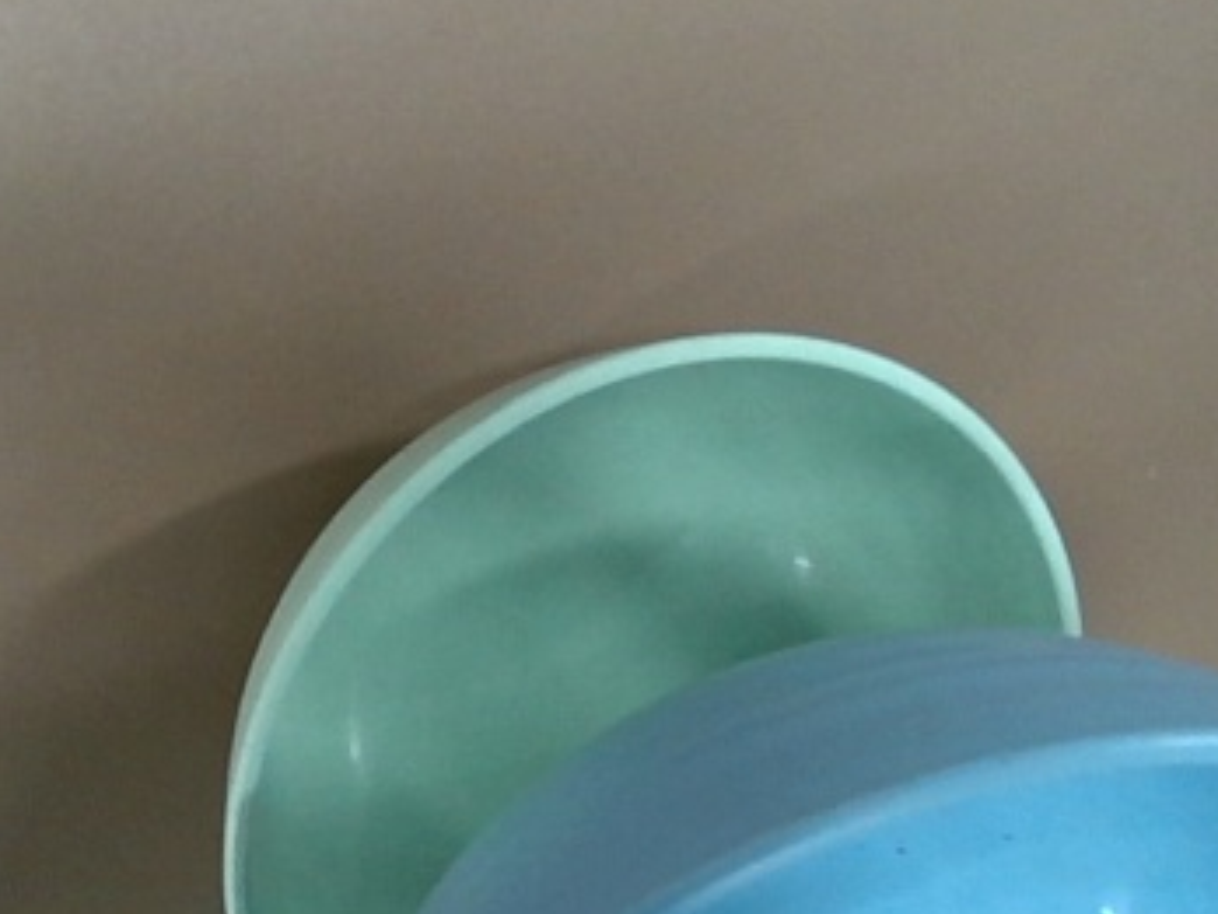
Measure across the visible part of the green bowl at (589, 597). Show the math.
Real size ≈ 12.5 cm
Edge pixels: (225, 852), (964, 404)
Apparent size = √((964 - 225)² + (852 - 404)²) = 864 px
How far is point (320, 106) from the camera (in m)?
0.199
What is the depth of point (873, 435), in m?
0.211
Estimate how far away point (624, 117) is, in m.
0.214
